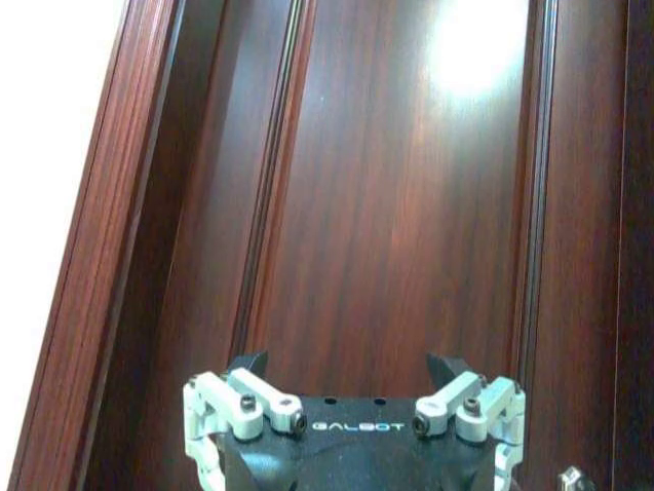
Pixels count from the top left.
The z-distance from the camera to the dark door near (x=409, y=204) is 0.49 m.
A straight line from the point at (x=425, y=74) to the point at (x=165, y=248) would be 0.42 m long.
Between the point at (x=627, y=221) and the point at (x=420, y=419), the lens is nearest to the point at (x=420, y=419).
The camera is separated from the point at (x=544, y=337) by 0.45 m.
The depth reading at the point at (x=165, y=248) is 0.43 m.
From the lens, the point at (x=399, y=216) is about 0.48 m away.
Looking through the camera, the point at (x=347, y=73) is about 0.52 m away.
